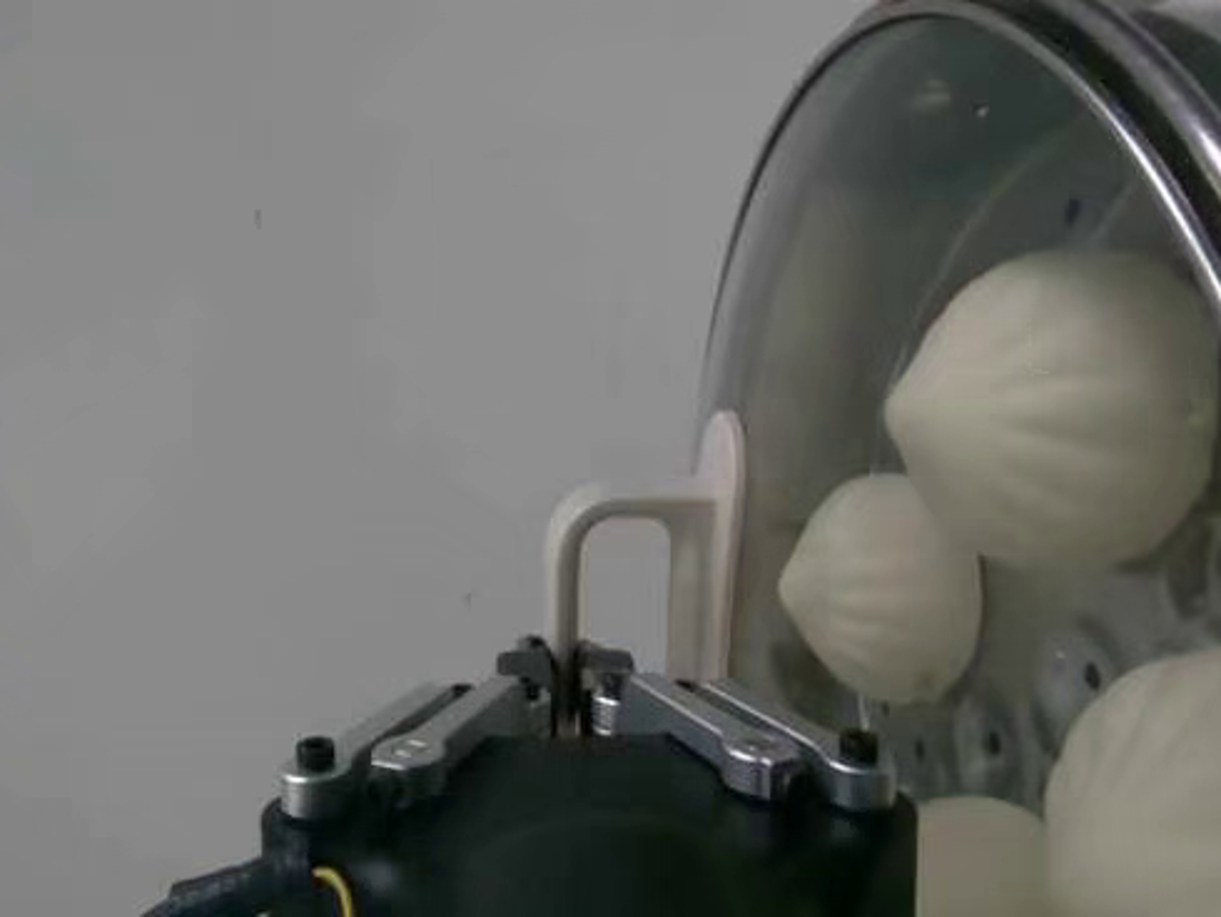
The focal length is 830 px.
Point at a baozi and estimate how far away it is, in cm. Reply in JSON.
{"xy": [878, 584], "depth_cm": 26.5}
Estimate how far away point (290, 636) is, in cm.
52.9
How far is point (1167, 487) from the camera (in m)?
0.175
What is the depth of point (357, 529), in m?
0.521
